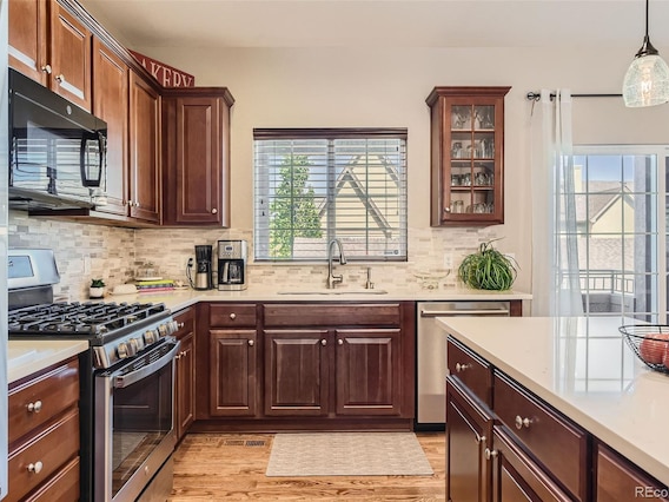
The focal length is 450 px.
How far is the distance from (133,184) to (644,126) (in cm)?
381

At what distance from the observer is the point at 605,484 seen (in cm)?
81

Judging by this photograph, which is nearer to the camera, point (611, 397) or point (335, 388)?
point (611, 397)

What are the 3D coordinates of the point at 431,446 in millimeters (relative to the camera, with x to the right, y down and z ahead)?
(607, 1217, 2783)

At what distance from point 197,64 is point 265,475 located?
297 centimetres

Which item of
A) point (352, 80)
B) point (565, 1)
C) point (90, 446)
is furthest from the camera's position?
point (352, 80)

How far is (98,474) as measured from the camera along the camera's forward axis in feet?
5.04

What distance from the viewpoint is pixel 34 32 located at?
1820 mm

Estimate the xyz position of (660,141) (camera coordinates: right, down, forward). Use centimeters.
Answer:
(257, -86, 352)

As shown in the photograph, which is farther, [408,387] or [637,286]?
[637,286]

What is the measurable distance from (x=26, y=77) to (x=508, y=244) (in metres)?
3.21

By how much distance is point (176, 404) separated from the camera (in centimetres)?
251

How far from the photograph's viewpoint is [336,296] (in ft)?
9.71

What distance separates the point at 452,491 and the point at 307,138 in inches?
104

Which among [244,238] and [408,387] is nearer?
[408,387]

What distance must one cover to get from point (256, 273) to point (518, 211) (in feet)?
7.02

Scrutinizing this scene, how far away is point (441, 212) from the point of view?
3.27 meters

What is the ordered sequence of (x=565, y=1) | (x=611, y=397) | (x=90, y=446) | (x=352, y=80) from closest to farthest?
(x=611, y=397)
(x=90, y=446)
(x=565, y=1)
(x=352, y=80)

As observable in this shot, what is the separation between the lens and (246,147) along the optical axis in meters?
3.49

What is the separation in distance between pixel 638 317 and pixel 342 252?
241cm

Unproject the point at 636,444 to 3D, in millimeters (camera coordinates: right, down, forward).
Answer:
(480, 308, 708)

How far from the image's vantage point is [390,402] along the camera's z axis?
9.64 feet

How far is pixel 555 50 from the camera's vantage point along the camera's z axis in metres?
3.53
